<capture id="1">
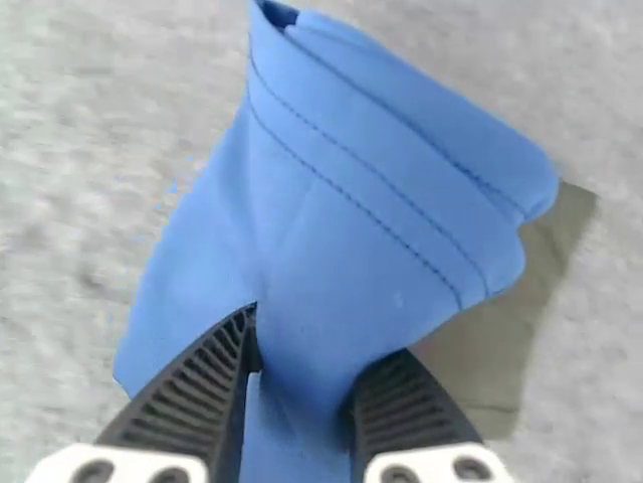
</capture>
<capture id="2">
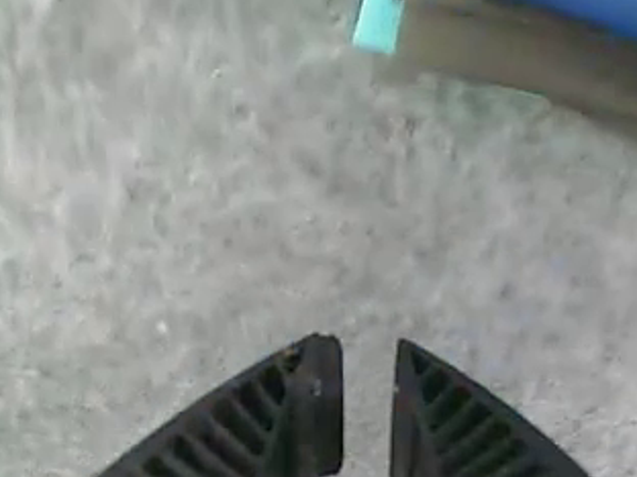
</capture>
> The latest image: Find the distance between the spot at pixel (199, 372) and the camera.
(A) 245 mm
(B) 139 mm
(A)
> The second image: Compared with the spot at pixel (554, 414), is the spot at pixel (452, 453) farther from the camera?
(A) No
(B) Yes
(A)
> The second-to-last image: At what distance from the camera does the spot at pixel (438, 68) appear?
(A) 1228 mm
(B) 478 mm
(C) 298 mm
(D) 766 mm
(C)
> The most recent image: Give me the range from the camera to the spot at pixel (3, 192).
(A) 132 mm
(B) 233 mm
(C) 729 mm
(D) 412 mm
(B)
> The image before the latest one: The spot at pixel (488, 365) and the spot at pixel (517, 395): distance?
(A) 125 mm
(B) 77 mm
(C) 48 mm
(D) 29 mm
(D)
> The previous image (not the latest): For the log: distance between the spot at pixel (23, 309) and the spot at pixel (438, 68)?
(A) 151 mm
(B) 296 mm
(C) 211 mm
(B)
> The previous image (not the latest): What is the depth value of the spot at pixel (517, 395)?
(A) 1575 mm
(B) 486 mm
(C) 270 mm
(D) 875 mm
(C)
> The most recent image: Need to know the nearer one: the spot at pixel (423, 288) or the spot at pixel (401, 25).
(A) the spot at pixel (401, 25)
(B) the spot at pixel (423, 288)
(A)
